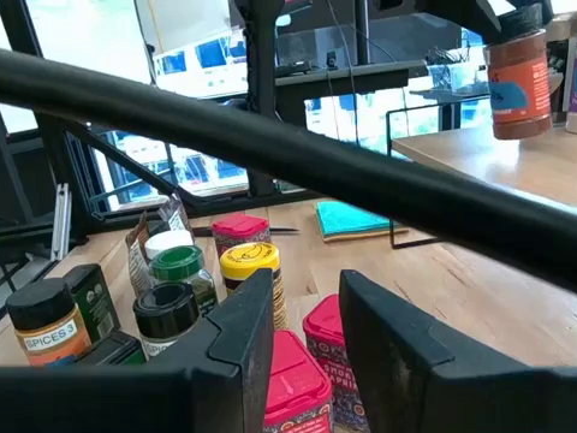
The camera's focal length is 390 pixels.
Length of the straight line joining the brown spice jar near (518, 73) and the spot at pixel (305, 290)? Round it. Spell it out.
Thirty centimetres
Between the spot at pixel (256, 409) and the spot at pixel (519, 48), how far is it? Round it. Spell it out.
Thirty-five centimetres
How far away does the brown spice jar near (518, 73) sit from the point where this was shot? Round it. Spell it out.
Thirty-two centimetres
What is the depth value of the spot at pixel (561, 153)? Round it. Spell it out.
Thirty-three centimetres
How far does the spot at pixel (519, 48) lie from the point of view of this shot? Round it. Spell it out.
Thirty-two centimetres
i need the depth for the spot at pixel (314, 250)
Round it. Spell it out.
Fifty-five centimetres
